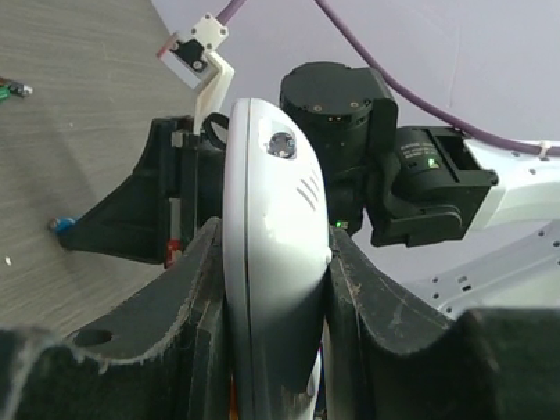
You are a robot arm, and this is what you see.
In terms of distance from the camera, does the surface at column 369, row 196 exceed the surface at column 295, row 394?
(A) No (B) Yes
B
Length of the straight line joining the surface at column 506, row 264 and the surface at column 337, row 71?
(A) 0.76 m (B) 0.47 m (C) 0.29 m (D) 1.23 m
C
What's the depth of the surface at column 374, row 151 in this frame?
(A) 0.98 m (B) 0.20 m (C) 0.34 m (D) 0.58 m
C
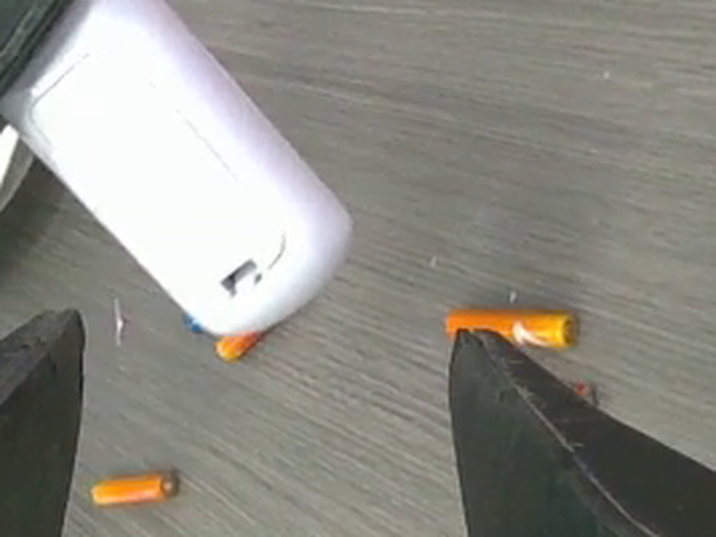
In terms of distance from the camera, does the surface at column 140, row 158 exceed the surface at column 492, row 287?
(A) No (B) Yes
A
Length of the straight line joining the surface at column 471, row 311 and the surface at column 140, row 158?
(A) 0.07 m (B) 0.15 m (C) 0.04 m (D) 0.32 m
B
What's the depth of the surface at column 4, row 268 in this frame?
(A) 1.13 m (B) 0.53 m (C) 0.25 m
B
